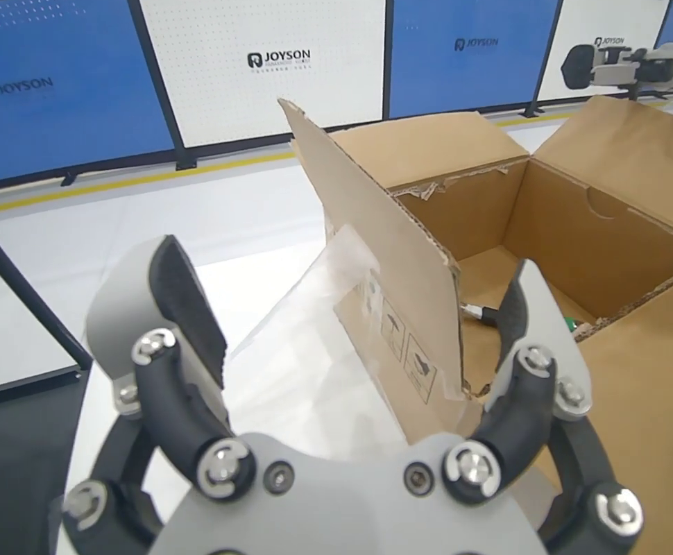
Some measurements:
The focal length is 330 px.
At what distance from the camera does the spot at column 365, row 388 appear? No need to be exact. Spell it out.
Answer: Thirty-seven centimetres
Report the depth value at the spot at column 75, row 471. No need to be exact. Spell it out.
Answer: Thirty-two centimetres
Which is closer: the spot at column 404, row 80, the spot at column 565, row 531?
Answer: The spot at column 565, row 531
If I drew a straight line from the spot at column 565, row 531 to the spot at column 509, row 6, how long would it be? No need to be exact. Spell it out.
Answer: Three hundred fourteen centimetres
Need the farther of the spot at column 75, row 149 and the spot at column 452, row 53 from the camera.
Answer: The spot at column 452, row 53
What's the distance from my viewpoint to the spot at column 509, row 6? No need to be exact. Spell it out.
Answer: Two hundred twelve centimetres
